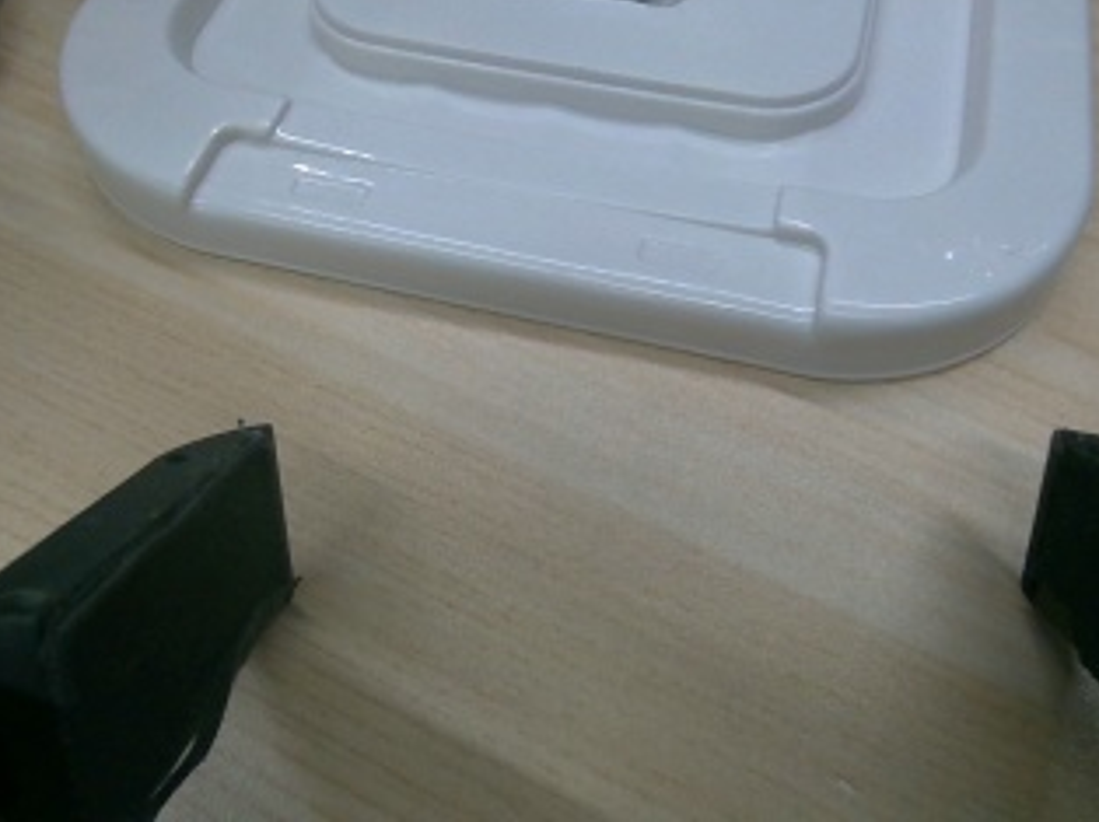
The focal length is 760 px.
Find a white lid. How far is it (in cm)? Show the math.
Position in the image: (617, 155)
Endpoints: (96, 181), (1090, 181)
Apparent size = 1090 - 96 = 994 px
True size ~ 15.2 cm
Depth = focal length * true size / apparent size = 760 * 15.2 / 994 = 11.6 cm
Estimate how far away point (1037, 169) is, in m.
0.11
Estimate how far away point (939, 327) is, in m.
0.10
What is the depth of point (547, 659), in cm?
9.3
